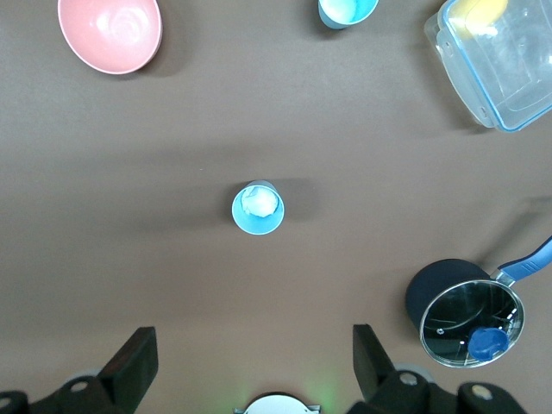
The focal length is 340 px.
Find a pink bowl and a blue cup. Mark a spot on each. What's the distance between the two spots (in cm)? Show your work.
Pink bowl: at (114, 34), depth ≈ 48.4 cm
Blue cup: at (255, 223), depth ≈ 53.2 cm
Offset in the image plane ≈ 34.6 cm
Depth offset = 53.2 - 48.4 = 4.8 cm
Total distance = √(offset in the image plane² + depth offset²) = √(34.6² + 4.8²) = 34.9 cm
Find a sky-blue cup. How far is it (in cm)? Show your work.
Location: (338, 13)
Edges: (319, 14), (370, 14)
Span in the image = 370 - 319 = 51 px
Real span ≈ 6.9 cm
Distance = focal length · real span / span in the image = 340 · 6.9 / 51 = 46.0 cm
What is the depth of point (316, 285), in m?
0.619
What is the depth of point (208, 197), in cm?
56.9
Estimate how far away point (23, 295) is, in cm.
62.7
